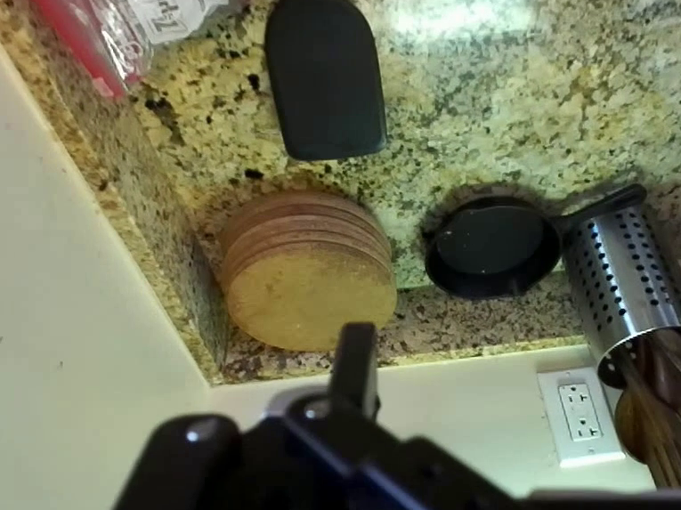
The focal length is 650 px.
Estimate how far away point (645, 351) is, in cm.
66.3
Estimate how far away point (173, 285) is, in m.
0.627
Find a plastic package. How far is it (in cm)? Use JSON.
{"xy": [117, 14], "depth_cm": 42.9}
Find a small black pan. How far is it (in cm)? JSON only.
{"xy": [496, 241], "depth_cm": 73.8}
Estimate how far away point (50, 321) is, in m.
0.452
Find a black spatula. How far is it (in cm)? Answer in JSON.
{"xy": [318, 32], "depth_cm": 52.5}
